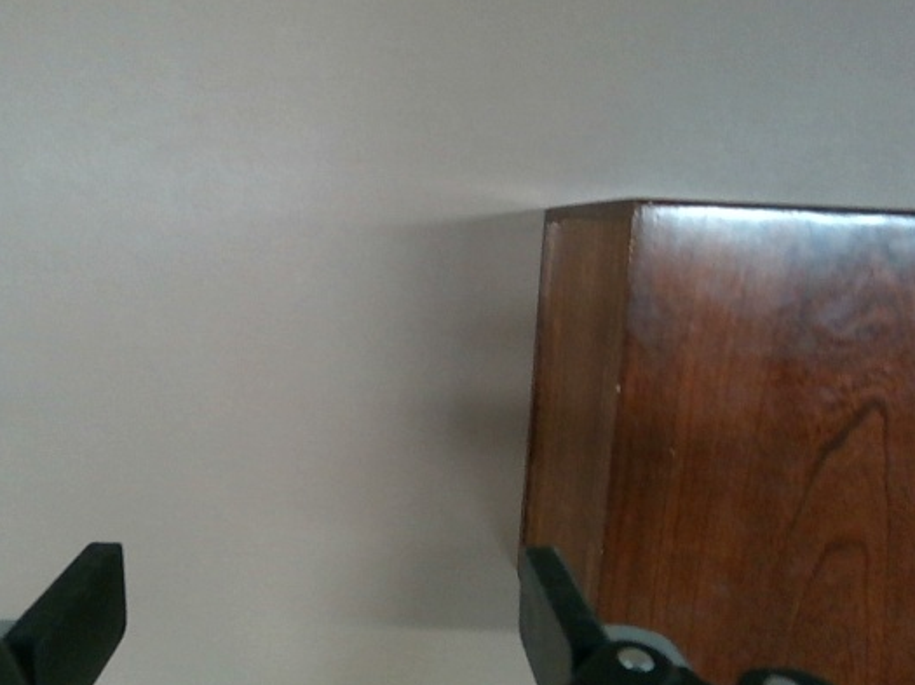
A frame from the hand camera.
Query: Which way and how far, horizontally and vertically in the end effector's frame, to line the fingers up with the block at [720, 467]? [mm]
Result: Right: 230 mm, down: 47 mm.
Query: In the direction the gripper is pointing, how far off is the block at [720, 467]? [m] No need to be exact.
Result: 0.25 m.
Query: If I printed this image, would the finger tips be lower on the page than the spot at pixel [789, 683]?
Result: No.
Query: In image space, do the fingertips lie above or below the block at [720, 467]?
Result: Below.
